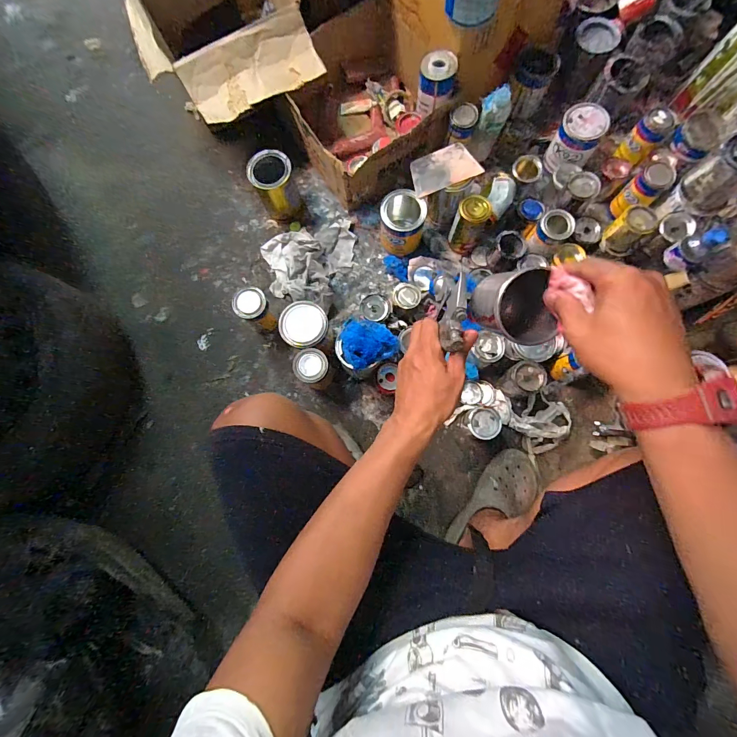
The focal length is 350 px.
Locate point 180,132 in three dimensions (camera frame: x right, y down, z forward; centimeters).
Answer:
(-57.7, -72.6, 106.8)

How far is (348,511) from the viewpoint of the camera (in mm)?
355

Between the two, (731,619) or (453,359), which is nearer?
(731,619)

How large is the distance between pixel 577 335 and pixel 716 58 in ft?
3.525

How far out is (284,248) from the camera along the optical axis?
0.907 meters

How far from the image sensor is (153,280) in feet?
3.054

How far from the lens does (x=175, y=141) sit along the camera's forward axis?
43.25 inches

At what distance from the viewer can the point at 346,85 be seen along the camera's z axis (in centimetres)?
98.8

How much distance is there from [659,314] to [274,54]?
3.402 feet

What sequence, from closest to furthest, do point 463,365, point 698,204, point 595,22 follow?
point 463,365
point 698,204
point 595,22

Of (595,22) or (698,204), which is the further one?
(595,22)

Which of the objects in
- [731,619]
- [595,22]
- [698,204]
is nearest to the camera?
[731,619]

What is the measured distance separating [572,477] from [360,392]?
472mm

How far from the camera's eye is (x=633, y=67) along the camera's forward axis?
2.649 feet

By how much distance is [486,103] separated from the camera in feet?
2.548

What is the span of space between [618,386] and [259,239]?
2.977ft

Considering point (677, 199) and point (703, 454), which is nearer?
point (703, 454)

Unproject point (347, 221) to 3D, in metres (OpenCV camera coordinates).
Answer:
(-0.057, -0.394, 0.932)

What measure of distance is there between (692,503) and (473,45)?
0.957 meters

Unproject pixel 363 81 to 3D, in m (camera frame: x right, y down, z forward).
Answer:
(-0.015, -0.817, 0.990)

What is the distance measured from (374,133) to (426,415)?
2.863 feet

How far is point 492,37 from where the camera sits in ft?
2.537

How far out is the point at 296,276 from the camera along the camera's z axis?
908 mm
